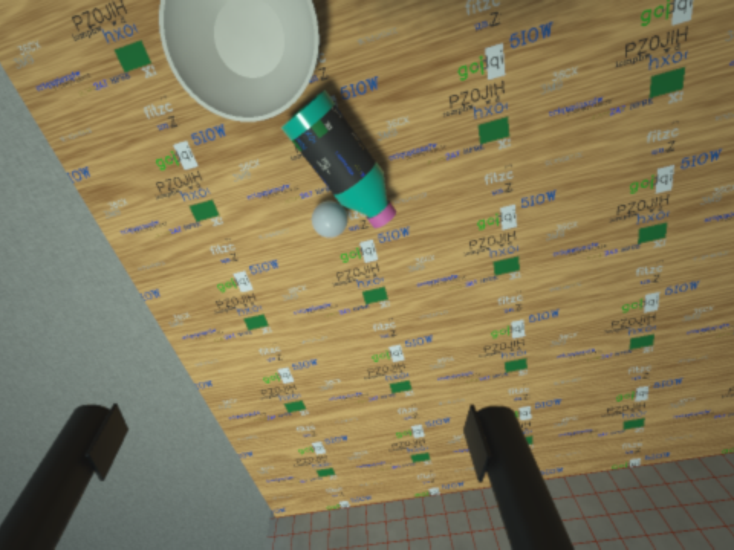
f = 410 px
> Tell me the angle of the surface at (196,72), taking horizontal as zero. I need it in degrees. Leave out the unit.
53
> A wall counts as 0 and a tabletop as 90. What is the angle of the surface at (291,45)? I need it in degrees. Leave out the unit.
45
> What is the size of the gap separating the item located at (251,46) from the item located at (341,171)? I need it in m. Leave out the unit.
0.009
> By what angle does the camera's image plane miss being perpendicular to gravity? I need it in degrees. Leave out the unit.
29
